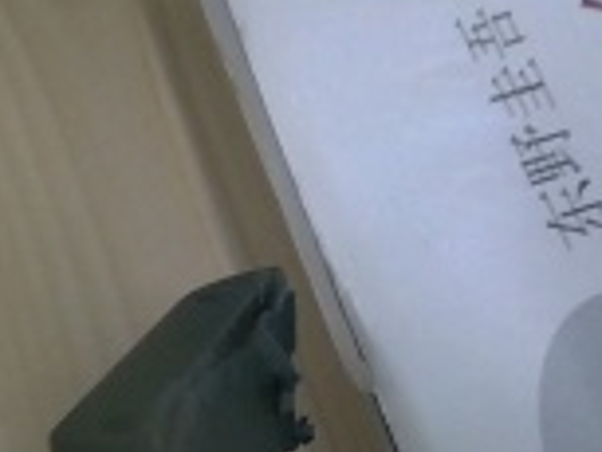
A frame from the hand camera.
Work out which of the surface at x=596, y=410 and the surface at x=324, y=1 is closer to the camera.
the surface at x=596, y=410
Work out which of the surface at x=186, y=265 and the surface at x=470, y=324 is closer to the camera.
the surface at x=470, y=324
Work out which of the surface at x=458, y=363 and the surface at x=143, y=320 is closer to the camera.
the surface at x=458, y=363
